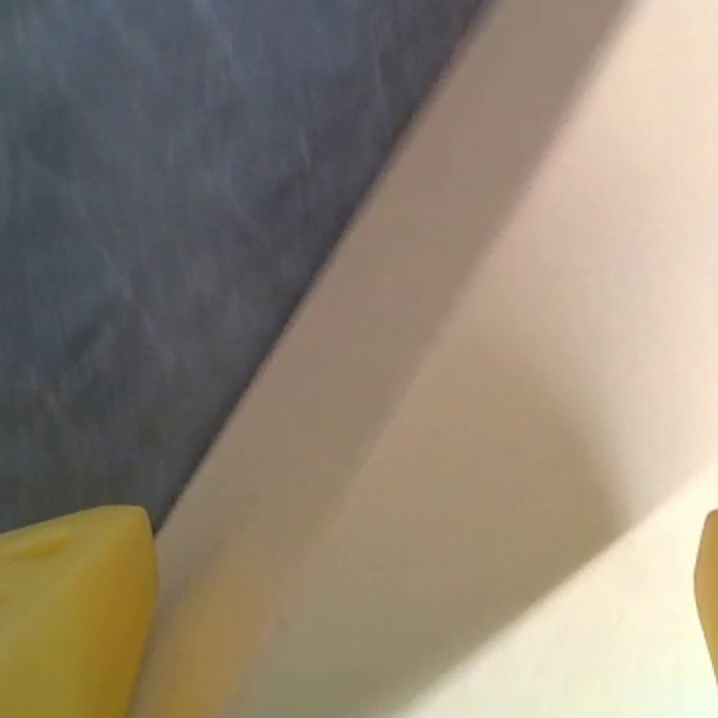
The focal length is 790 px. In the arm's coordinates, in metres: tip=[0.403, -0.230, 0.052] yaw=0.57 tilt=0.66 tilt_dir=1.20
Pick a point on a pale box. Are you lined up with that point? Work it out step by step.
Pale box: at (643, 271)
Where the gripper would land if lowered vertically: (424, 543)
Offset right in the picture ≈ 0.029 m
Offset up in the picture ≈ 0.032 m
Picture right, in the arm's axes = (cos(yaw), sin(yaw)) = (cos(0.57), sin(0.57)) = (0.842, 0.540)
Picture up, in the arm's axes = (-sin(yaw), cos(yaw)) = (-0.540, 0.842)
Move = offset right * picture right + offset up * picture up = 0.029 * (0.842, 0.540) + 0.032 * (-0.540, 0.842) = (0.007, 0.043) m
Goal = tip + move = (0.403, -0.230) + (0.007, 0.043) = (0.410, -0.187) m
Distance to move = sqrt(0.007^2 + 0.043^2) = 0.044 m
Lined up (within 0.02 m)? 0.044 >= 0.02, so no
